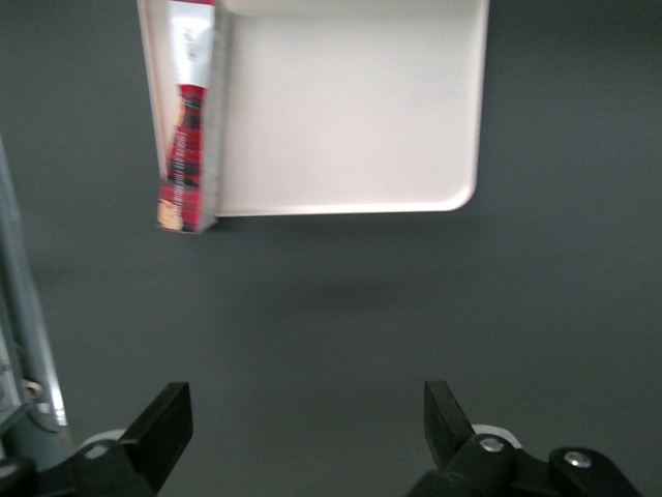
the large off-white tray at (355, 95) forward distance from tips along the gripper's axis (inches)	13.6
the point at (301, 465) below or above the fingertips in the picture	below
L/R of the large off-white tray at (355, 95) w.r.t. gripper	right
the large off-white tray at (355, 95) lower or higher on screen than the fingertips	higher
